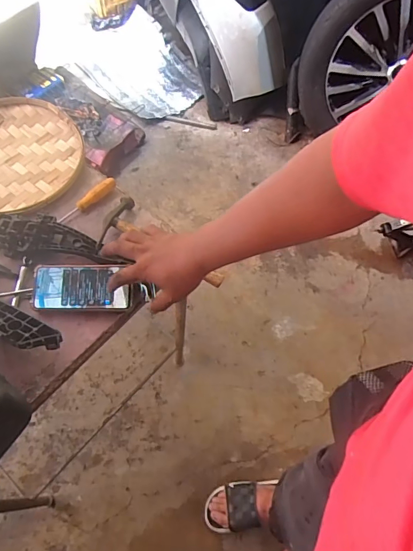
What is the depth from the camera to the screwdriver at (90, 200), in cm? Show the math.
Edge pixels: (60, 223), (115, 180)
True size parallel to the image plane: about 13.0 cm
Apparent size = sqrt((115 - 60)^2 + (223 - 180)^2) = 70 px
Focal length: about 400 px
Distance from the camera = focal length * true size / apparent size = 400 * 13.0 / 70 = 74.3 cm
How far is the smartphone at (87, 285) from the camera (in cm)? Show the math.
Edge pixels: (33, 288), (130, 288)
True size parallel to the image plane: about 15.7 cm
Apparent size = 130 - 33 = 97 px
Distance from the camera = focal length * true size / apparent size = 400 * 15.7 / 97 = 64.7 cm
